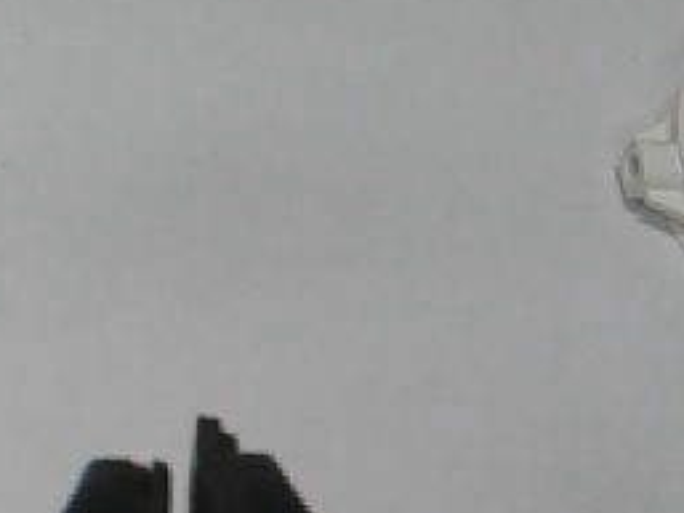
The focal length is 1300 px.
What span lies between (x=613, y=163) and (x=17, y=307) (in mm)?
191

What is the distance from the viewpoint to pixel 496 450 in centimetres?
35.6

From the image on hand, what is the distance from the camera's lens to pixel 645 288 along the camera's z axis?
39.6 cm

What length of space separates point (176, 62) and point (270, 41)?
0.032 m

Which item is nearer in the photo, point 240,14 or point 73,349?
point 73,349

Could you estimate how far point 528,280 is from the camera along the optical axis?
0.389 metres

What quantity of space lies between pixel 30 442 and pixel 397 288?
11.4 centimetres

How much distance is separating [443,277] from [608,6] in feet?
0.435

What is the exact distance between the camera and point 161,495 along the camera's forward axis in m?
0.114

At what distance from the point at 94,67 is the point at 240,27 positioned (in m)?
0.051

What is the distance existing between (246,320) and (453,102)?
0.109 meters

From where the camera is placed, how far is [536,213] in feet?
1.324

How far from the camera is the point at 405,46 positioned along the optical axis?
16.93 inches

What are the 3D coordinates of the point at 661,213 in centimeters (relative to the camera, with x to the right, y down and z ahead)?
(9.4, -1.3, 40.6)

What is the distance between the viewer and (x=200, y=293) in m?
0.363

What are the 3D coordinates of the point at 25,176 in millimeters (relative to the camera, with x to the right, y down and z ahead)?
(-92, -23, 372)

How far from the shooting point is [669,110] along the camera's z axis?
424 millimetres

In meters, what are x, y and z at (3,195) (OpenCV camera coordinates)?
(-0.097, -0.018, 0.367)

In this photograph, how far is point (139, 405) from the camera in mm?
341
